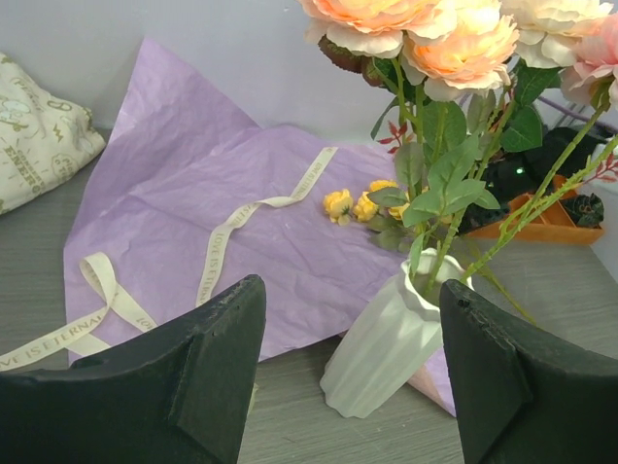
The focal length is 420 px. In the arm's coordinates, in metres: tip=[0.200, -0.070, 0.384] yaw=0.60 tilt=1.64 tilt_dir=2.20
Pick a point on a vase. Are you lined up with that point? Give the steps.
Vase: at (393, 338)
Going straight down, the gripper lands: below the picture
Gap right in the picture ≈ 0.103 m
Gap up in the picture ≈ 0.105 m
Picture right, in the arm's axes = (cos(yaw), sin(yaw)) = (cos(0.60), sin(0.60)) = (0.825, 0.565)
Picture up, in the arm's axes = (-sin(yaw), cos(yaw)) = (-0.565, 0.825)
Move = gap right × picture right + gap up × picture up = 0.103 × (0.825, 0.565) + 0.105 × (-0.565, 0.825) = (0.026, 0.145) m
New position = tip + move = (0.200, -0.070) + (0.026, 0.145) = (0.226, 0.075) m
Length of the move = √(0.026² + 0.145²) = 0.147 m
Lined up (within 0.02 m)? 0.147 ≥ 0.02, so no
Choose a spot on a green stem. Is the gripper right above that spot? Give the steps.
Green stem: at (507, 232)
Going straight down, the gripper lands: below the picture
Gap right in the picture ≈ 0.162 m
Gap up in the picture ≈ 0.152 m
Picture right, in the arm's axes = (cos(yaw), sin(yaw)) = (cos(0.60), sin(0.60)) = (0.825, 0.565)
Picture up, in the arm's axes = (-sin(yaw), cos(yaw)) = (-0.565, 0.825)
Move = gap right × picture right + gap up × picture up = 0.162 × (0.825, 0.565) + 0.152 × (-0.565, 0.825) = (0.048, 0.217) m
New position = tip + move = (0.200, -0.070) + (0.048, 0.217) = (0.248, 0.147) m
Length of the move = √(0.048² + 0.217²) = 0.222 m
Lined up (within 0.02 m)? 0.222 ≥ 0.02, so no
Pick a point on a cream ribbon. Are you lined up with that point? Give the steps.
Cream ribbon: at (73, 338)
Going straight down, the gripper lands: below the picture
Gap right in the picture ≈ -0.196 m
Gap up in the picture ≈ 0.141 m
Picture right, in the arm's axes = (cos(yaw), sin(yaw)) = (cos(0.60), sin(0.60)) = (0.825, 0.565)
Picture up, in the arm's axes = (-sin(yaw), cos(yaw)) = (-0.565, 0.825)
Move = gap right × picture right + gap up × picture up = -0.196 × (0.825, 0.565) + 0.141 × (-0.565, 0.825) = (-0.241, 0.006) m
New position = tip + move = (0.200, -0.070) + (-0.241, 0.006) = (-0.041, -0.064) m
Length of the move = √((-0.241)² + 0.006²) = 0.241 m
Lined up (within 0.02 m)? 0.241 ≥ 0.02, so no
